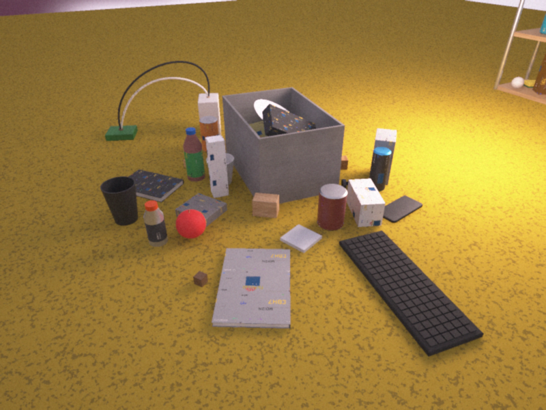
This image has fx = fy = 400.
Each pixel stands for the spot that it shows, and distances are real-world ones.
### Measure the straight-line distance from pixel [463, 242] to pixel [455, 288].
18.2cm.

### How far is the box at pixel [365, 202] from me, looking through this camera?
106.3cm.

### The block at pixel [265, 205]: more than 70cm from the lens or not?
Yes.

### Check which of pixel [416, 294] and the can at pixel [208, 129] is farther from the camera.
The can at pixel [208, 129].

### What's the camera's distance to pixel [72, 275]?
94.0cm.

